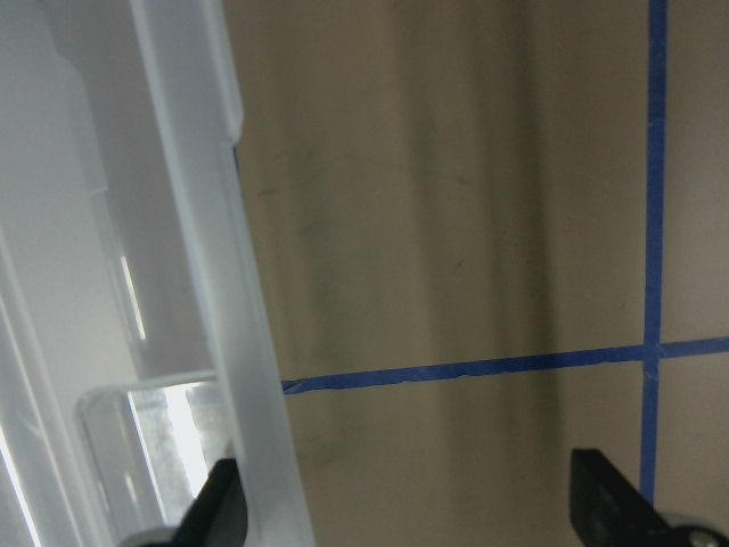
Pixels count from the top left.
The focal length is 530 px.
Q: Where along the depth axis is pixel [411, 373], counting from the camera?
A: About 32.8 centimetres
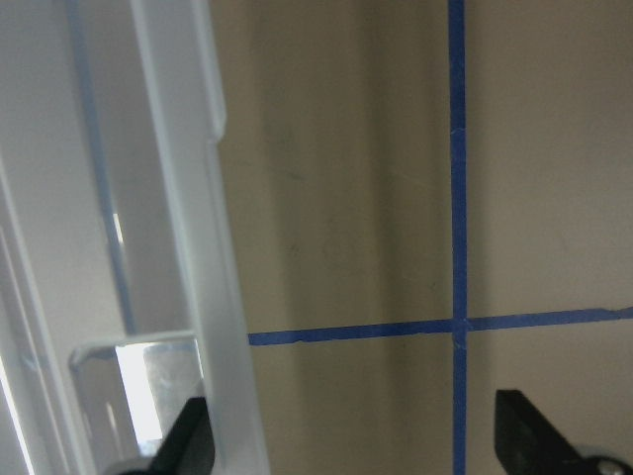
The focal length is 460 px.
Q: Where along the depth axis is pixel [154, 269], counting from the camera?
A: About 32.0 centimetres
